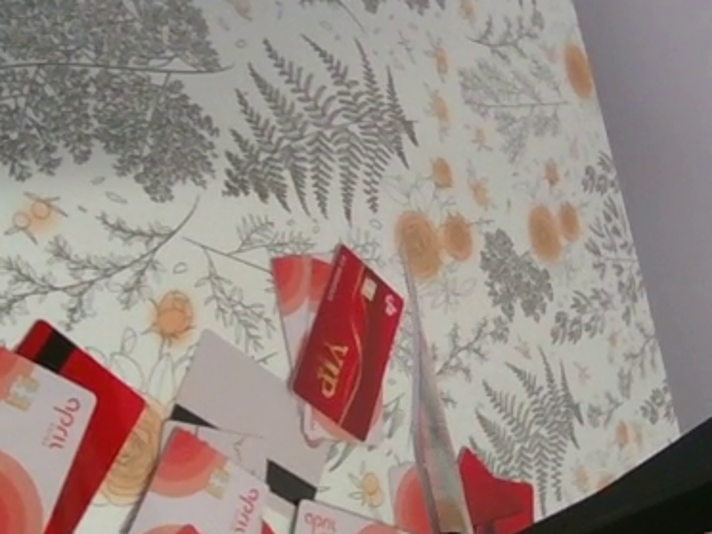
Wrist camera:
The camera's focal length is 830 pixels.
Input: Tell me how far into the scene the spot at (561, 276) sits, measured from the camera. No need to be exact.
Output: 0.59 m.
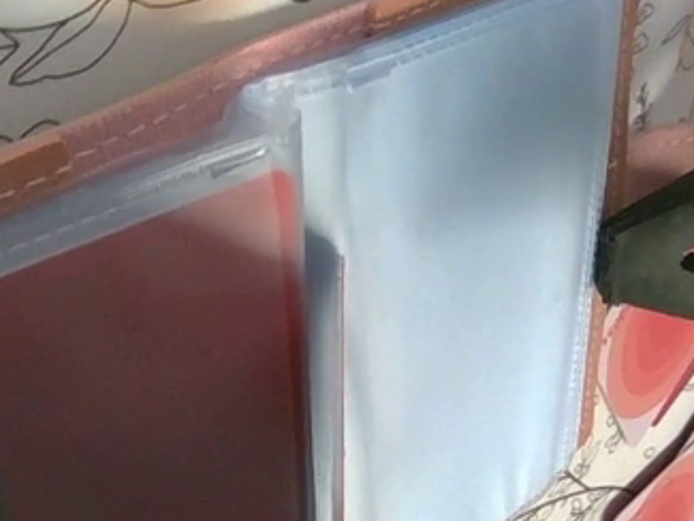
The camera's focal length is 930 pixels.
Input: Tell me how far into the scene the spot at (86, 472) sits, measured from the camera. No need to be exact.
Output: 0.09 m.
